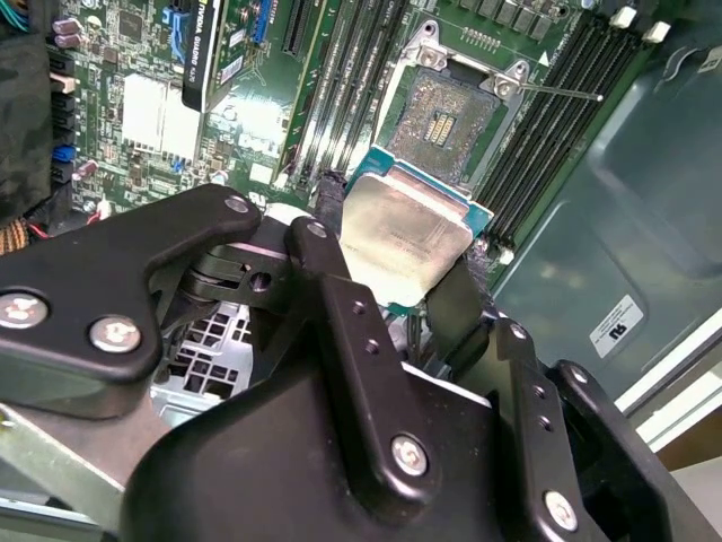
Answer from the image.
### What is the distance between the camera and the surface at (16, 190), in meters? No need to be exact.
The surface at (16, 190) sits about 0.24 meters away.

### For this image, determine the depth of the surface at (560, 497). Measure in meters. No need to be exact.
0.07 meters, roughly.

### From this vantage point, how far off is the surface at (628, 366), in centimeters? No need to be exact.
19 centimeters, roughly.

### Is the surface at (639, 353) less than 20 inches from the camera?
yes

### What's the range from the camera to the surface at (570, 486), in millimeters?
It's about 74 millimeters away.

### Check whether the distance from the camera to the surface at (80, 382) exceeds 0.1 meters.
no

